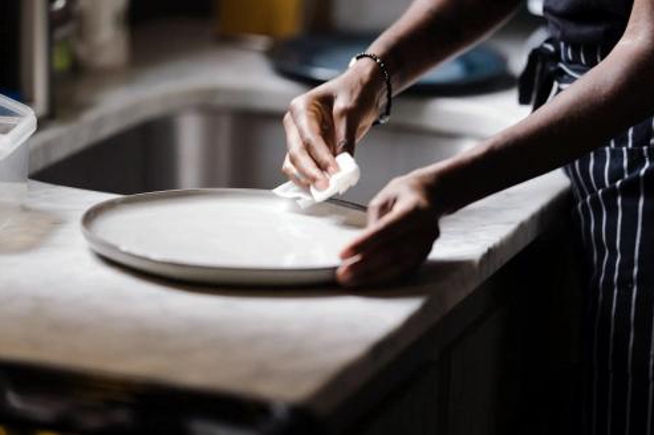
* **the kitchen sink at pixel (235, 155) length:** 53 centimetres.
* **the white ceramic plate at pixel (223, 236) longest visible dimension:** 24 centimetres.
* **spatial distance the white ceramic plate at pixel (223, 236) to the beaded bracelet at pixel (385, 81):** 34 centimetres.
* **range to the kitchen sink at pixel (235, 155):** 244 centimetres.
